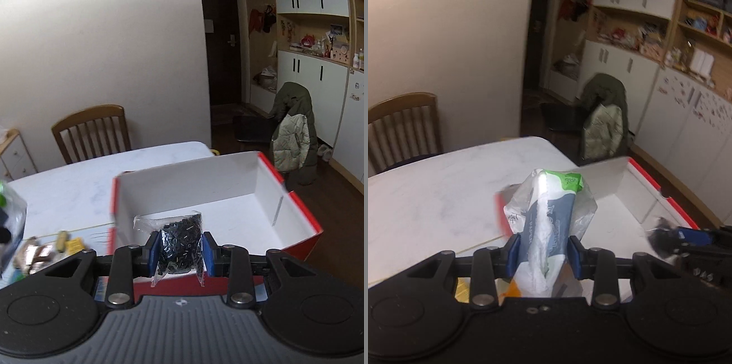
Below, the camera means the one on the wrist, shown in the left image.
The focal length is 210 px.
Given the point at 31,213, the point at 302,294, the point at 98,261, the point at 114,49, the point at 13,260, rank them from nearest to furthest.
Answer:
the point at 302,294
the point at 98,261
the point at 13,260
the point at 31,213
the point at 114,49

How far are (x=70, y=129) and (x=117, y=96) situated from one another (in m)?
0.341

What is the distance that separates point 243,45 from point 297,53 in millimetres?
1024

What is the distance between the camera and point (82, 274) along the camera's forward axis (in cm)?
6.5

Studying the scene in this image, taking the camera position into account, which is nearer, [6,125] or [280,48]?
[6,125]

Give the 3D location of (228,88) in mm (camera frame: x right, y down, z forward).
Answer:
(687, -1388, 2830)

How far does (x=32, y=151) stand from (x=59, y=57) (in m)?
0.648

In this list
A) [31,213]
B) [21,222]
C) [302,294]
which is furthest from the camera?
[31,213]

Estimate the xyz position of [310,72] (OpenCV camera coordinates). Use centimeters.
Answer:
(123.9, -106.8, 155.2)

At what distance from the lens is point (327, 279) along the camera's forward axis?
56mm

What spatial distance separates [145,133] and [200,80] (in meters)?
0.495

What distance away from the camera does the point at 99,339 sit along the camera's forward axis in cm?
3.7

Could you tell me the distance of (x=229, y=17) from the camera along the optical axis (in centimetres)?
216.7

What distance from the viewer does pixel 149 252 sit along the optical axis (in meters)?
0.097

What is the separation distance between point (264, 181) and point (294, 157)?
1.000 m

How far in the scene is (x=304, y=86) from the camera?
1701 mm

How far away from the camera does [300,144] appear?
1.128 meters

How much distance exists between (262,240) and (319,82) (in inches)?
75.39

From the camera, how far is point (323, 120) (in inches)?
63.24

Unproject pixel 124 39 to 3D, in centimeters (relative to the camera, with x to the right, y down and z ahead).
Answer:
(-31.9, -80.6, 94.9)

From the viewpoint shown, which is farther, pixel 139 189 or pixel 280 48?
pixel 280 48

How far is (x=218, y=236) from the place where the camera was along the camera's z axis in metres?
0.369
